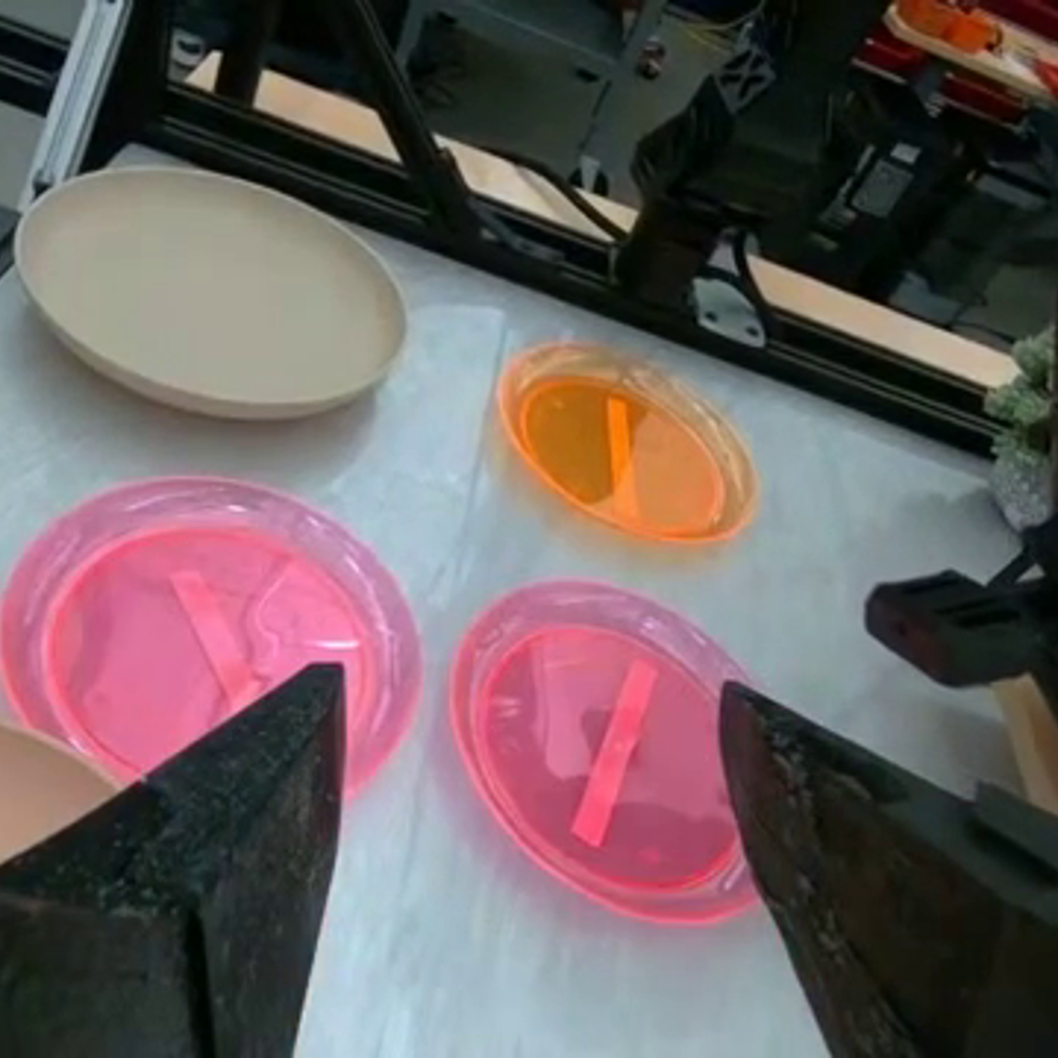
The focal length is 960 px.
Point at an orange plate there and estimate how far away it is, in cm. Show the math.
Location: (621, 439)
Edge pixels: (500, 388), (753, 500)
Span in the image = √((753 − 500)² + (500 − 388)²) = 277 px
Actual span ≈ 15.3 cm
Depth = focal length × actual span / span in the image = 960 × 15.3 / 277 = 53.0 cm
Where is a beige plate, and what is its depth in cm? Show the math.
Location: (210, 292)
Edge pixels: (18, 246), (400, 342)
Span in the image = √((400 − 18)² + (342 − 246)²) = 394 px
Actual span ≈ 19.1 cm
Depth = focal length × actual span / span in the image = 960 × 19.1 / 394 = 46.5 cm
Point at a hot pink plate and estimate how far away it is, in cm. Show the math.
Location: (192, 586)
Edge pixels: (1, 620), (415, 641)
Span in the image = √((415 − 1)² + (641 − 620)²) = 415 px
Actual span ≈ 15.6 cm
Depth = focal length × actual span / span in the image = 960 × 15.6 / 415 = 36.1 cm
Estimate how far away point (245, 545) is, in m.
0.40
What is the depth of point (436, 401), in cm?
51.1
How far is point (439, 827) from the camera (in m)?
0.34
